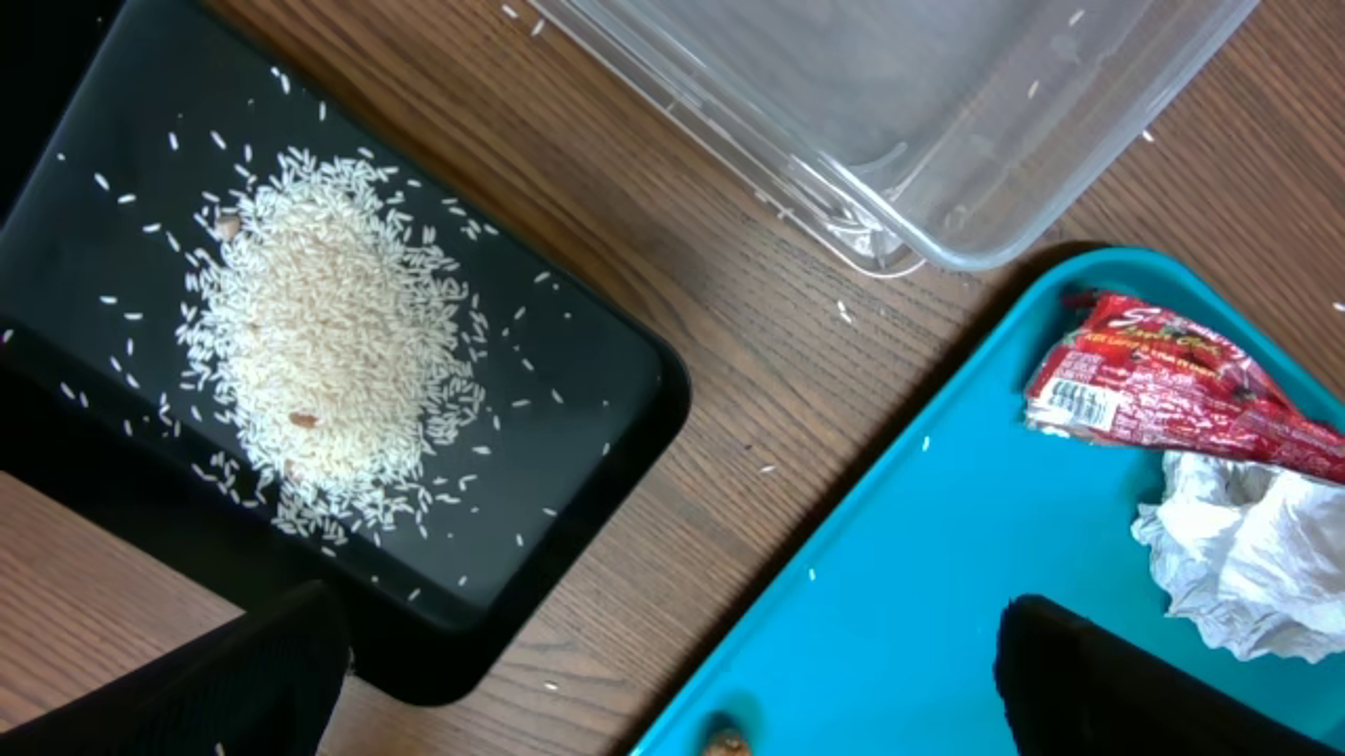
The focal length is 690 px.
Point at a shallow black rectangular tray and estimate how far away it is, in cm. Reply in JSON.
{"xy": [179, 80], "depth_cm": 25.7}
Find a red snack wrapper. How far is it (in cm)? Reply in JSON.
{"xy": [1146, 385], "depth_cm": 27.7}
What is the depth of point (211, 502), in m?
0.294
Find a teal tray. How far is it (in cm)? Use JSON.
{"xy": [982, 517], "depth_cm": 31.3}
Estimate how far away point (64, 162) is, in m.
0.262
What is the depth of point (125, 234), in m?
0.268
